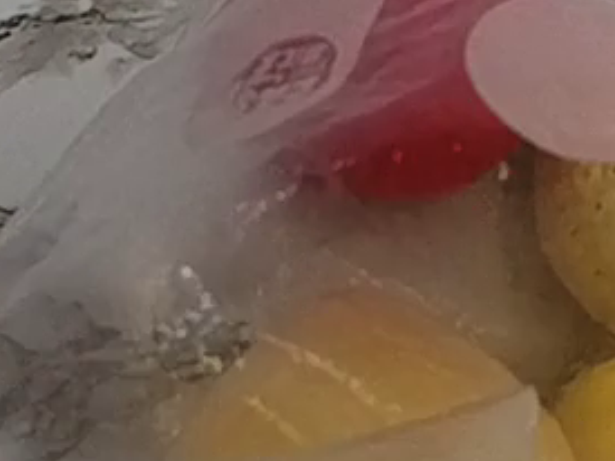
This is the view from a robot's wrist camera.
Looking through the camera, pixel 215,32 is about 19.1 cm away.
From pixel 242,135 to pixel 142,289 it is 4.2 cm.
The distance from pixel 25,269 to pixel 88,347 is 2.4 cm.
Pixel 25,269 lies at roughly 16.5 cm from the camera.
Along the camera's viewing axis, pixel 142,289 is 16.5 cm out.
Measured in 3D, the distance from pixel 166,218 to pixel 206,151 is 1.9 cm.
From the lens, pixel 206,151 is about 17.7 cm away.
